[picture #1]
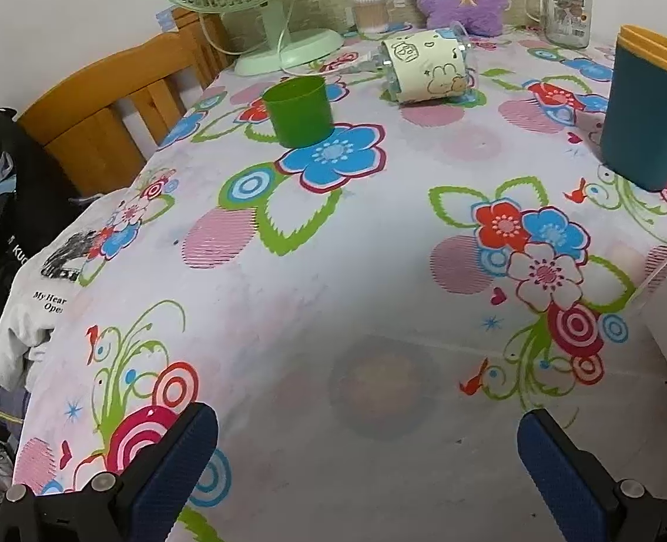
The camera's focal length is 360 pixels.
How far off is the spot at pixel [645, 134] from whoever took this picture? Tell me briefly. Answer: Roughly 15 cm.
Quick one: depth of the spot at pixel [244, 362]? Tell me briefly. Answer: 17 cm.
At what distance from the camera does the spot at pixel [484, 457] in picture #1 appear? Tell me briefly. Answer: Looks like 12 cm.
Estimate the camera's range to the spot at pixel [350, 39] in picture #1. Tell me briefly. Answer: The camera is 50 cm from the spot at pixel [350, 39] in picture #1.
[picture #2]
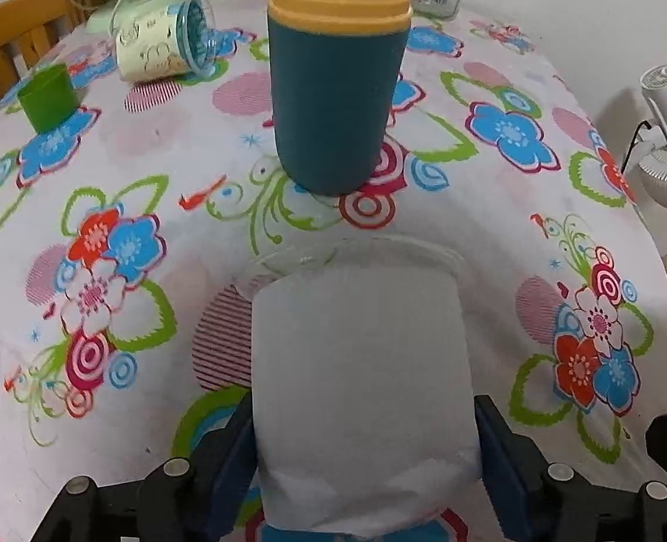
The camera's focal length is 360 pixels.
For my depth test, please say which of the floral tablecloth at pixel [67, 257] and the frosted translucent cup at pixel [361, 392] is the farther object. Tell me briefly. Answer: The floral tablecloth sits farther back.
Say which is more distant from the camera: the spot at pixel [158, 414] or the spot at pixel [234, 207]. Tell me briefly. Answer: The spot at pixel [234, 207] sits farther back.
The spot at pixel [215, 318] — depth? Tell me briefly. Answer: 15 cm or so.
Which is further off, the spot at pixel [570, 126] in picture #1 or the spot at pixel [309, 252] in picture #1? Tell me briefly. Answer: It's the spot at pixel [570, 126] in picture #1.
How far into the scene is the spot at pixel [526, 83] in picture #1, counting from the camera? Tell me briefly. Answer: I'd estimate 30 cm.
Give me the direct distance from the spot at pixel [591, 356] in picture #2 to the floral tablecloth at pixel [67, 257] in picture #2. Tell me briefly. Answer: About 29 cm, straight-line.
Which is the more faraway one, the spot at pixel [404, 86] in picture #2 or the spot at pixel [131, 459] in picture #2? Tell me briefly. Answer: The spot at pixel [404, 86] in picture #2, it's more distant.
